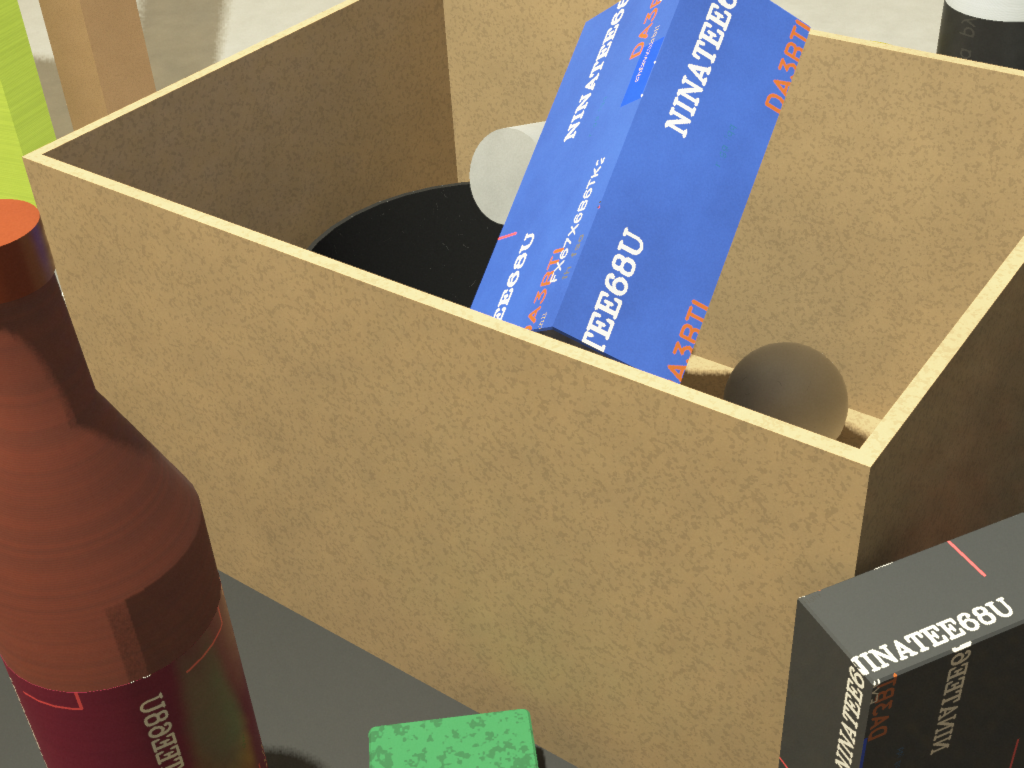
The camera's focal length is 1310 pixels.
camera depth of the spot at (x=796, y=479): 0.41 metres
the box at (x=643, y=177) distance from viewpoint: 0.51 metres
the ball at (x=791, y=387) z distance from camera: 0.68 metres
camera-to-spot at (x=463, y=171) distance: 0.85 metres
